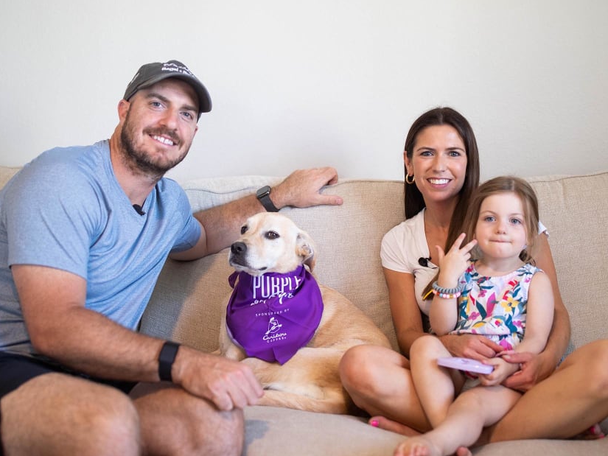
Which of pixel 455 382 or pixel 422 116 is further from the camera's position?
pixel 422 116

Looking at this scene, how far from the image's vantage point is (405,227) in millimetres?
2133

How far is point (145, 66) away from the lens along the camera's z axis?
1872 millimetres

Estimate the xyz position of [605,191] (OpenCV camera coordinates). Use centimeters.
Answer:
(113, -14, 219)

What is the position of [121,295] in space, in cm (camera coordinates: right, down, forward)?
(-56, 21, 175)

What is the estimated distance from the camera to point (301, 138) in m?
2.68

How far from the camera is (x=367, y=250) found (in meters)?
2.20

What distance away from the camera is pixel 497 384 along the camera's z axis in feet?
5.24

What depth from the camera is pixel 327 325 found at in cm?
200

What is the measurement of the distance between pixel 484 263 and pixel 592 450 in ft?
2.00

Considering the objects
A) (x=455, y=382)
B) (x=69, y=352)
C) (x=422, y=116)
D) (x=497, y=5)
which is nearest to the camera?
(x=69, y=352)

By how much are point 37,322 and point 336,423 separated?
832 mm

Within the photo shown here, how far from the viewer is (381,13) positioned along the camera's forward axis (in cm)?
257

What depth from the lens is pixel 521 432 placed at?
1.52 m

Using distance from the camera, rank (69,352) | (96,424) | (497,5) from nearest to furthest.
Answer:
(96,424) → (69,352) → (497,5)

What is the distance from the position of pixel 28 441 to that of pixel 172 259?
1.09m

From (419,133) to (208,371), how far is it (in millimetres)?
1158

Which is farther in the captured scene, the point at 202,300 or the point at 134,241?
the point at 202,300

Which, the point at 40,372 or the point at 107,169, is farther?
the point at 107,169

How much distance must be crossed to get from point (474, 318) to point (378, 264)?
51cm

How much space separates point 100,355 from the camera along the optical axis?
139 cm

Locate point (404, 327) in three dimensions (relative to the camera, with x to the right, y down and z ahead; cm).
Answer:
(35, 34, 198)

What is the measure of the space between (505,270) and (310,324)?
25.2 inches
